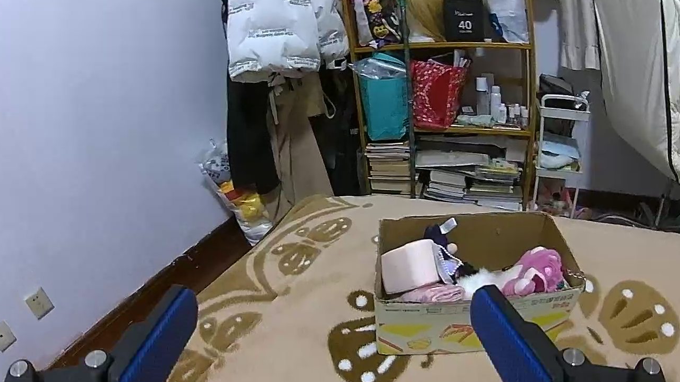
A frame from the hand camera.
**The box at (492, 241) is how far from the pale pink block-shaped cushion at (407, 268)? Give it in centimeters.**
15.9

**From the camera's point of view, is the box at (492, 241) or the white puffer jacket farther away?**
white puffer jacket

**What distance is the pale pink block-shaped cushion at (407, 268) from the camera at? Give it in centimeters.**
35.7

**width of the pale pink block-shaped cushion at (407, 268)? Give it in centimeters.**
5.1

